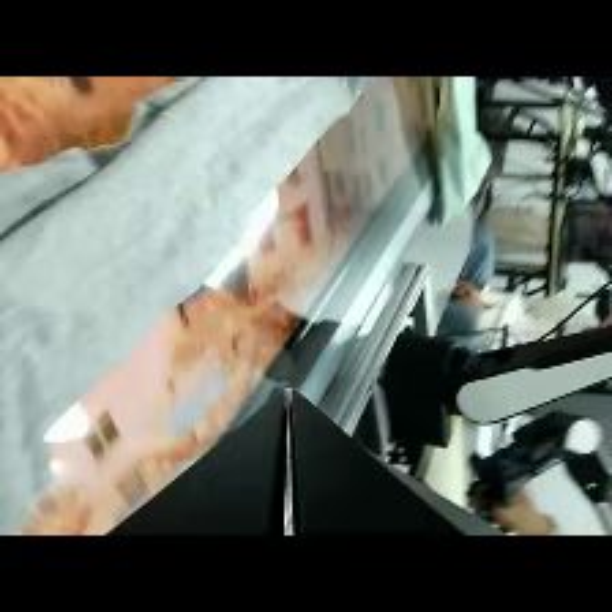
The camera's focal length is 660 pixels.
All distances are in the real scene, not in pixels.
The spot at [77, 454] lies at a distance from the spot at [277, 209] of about 26 centimetres.
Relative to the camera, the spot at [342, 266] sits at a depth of 70 centimetres.
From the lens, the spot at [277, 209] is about 53 centimetres away.
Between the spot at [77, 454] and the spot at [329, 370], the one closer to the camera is the spot at [77, 454].
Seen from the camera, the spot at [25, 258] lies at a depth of 25 centimetres.
